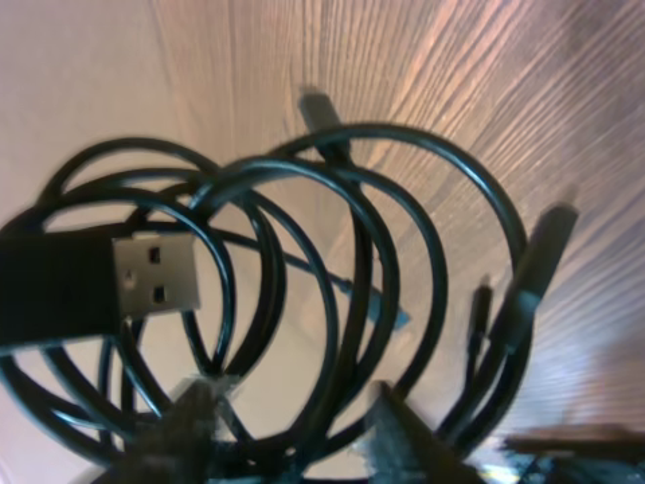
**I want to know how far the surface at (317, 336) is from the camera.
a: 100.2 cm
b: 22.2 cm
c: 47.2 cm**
a

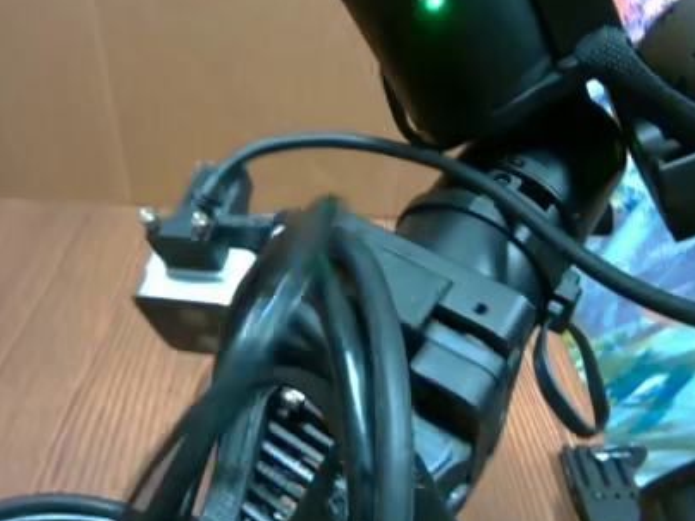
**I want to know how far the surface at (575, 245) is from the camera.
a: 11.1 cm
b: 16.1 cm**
b

